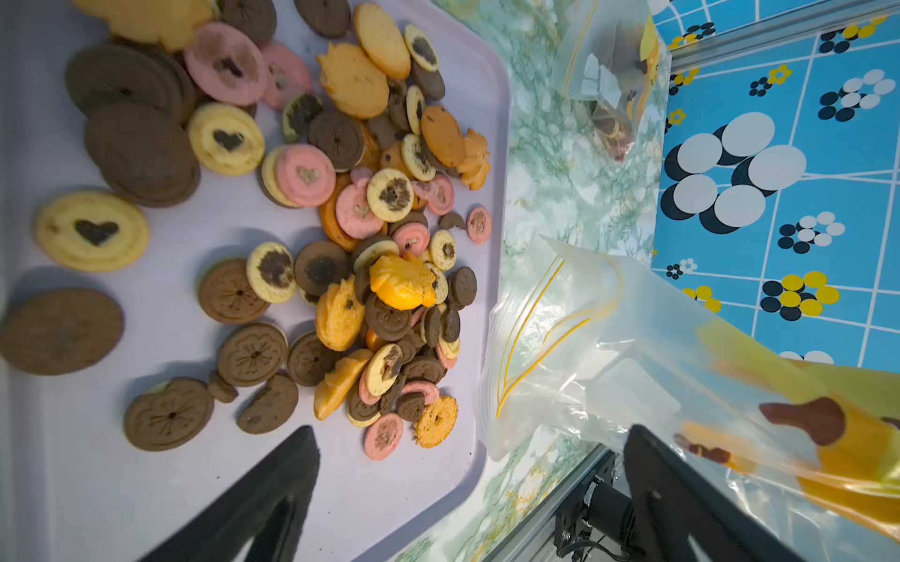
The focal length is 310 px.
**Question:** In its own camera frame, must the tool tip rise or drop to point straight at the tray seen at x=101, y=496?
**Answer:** Down

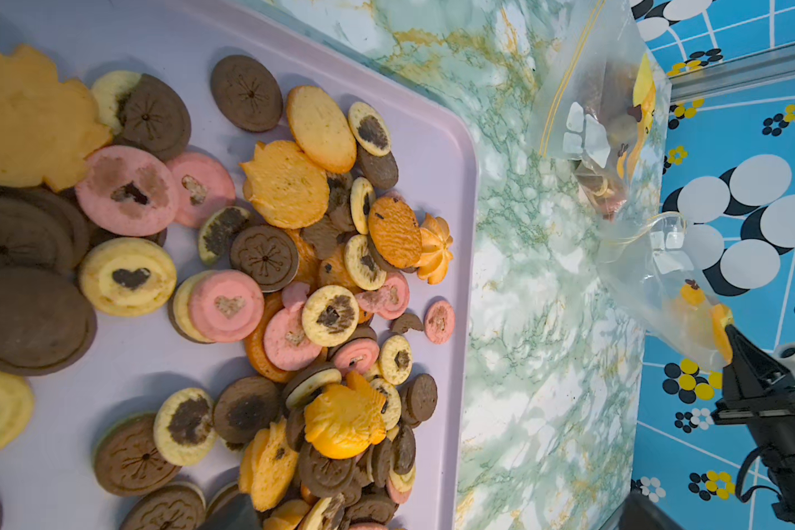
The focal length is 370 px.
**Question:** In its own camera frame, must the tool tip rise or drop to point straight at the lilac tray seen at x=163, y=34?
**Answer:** Up

